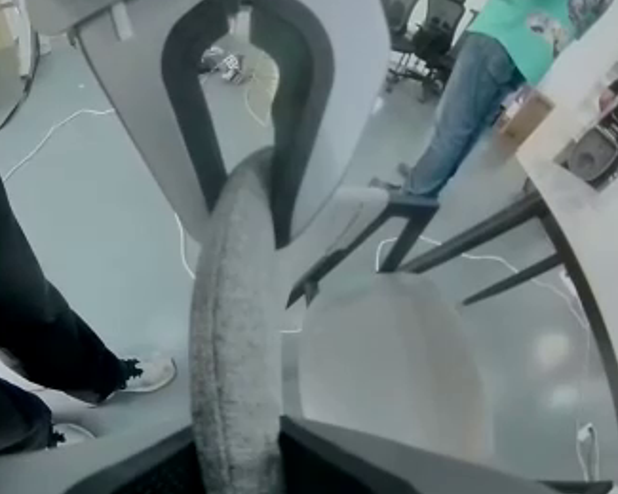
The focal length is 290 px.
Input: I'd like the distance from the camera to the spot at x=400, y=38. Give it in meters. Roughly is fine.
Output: 2.45 m.
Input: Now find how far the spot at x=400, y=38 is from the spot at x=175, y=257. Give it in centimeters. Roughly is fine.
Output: 288 cm.
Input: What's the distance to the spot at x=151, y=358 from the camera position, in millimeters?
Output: 674 mm.
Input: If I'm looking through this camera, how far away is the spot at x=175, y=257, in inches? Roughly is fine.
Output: 36 in.
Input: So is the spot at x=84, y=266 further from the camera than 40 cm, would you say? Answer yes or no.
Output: Yes.
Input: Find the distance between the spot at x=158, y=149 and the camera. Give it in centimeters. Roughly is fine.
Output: 9 cm.
